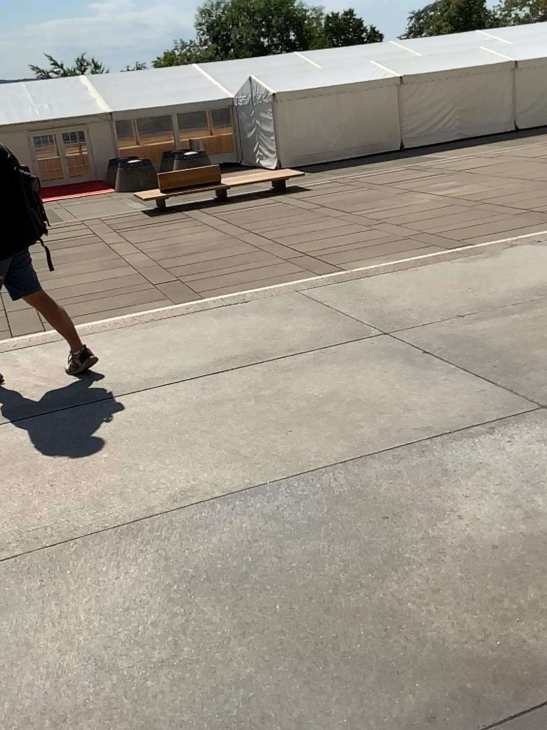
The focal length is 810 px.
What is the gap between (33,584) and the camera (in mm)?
2658

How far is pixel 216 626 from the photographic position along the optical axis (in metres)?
2.33

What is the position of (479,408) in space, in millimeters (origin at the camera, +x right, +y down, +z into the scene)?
(896, 190, 3557)

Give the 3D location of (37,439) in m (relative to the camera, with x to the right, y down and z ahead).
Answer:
(-1.10, 0.35, 3.79)

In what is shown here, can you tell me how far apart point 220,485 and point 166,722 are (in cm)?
123

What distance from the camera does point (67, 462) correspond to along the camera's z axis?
3.59 metres

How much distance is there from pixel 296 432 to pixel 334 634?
139 cm

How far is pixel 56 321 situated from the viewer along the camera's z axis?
4568 mm

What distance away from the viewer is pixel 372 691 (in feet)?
6.63

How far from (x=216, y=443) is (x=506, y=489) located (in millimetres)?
1273

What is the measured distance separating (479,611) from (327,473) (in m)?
0.99

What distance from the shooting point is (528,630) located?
217cm

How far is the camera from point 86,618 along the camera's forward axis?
2442mm

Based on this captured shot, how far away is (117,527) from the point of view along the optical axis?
295cm

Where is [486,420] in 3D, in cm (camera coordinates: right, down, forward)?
(90, 23, 344)

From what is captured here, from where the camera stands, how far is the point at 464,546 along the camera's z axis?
8.44 feet
